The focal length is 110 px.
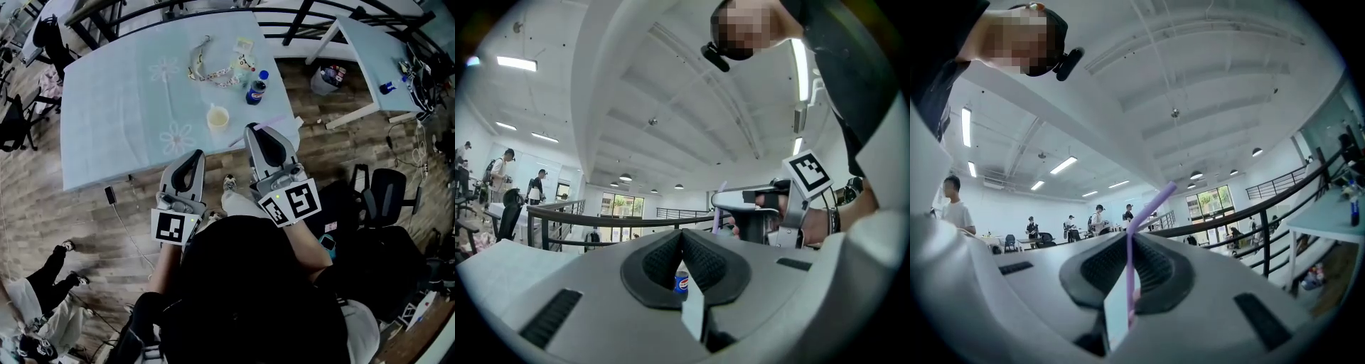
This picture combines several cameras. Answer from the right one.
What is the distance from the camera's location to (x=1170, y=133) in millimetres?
3723

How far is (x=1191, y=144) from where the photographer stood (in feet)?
14.41

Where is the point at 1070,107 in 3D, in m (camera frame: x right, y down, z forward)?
(-0.643, -0.736, 0.857)

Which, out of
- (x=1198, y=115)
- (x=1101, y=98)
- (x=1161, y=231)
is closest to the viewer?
(x=1161, y=231)

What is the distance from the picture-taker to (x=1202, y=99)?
7.891 ft

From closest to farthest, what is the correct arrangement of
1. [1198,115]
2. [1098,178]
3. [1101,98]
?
[1101,98]
[1198,115]
[1098,178]

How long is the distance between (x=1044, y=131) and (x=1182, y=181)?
304.89 inches

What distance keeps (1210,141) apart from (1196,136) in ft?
2.95

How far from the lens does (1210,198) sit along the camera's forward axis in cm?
604.3

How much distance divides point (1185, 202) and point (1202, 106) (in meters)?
5.62

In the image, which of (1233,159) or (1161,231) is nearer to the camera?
(1161,231)

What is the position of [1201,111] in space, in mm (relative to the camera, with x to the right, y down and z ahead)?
(2193, -2300, 2834)

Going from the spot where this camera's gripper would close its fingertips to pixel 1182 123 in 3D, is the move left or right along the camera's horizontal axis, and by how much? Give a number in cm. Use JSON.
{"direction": "right", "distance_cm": 162.8}

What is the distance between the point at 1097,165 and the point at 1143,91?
11.983ft

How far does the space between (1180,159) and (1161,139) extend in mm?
2120

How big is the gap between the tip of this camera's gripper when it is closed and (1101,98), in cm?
211.7

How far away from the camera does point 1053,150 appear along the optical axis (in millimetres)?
3136

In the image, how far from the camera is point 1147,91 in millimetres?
2075

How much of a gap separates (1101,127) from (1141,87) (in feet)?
5.40

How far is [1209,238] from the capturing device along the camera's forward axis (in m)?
6.14

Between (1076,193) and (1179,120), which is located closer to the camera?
(1179,120)

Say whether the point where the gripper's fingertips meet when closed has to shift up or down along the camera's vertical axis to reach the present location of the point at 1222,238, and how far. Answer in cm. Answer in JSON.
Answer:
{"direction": "down", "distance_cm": 392.1}

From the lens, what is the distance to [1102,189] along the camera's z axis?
261.85 inches

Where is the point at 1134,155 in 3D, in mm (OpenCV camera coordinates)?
(10, -575, 2359)

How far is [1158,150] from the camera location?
4737mm

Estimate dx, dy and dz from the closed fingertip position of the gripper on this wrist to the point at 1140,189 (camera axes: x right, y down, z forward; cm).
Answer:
(32.3, 44.0, 610.8)
